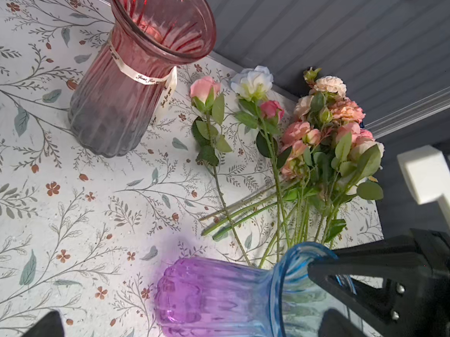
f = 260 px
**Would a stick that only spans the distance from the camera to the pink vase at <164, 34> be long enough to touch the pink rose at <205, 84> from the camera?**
No.

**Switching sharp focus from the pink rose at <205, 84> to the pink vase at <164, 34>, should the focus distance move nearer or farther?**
Nearer.

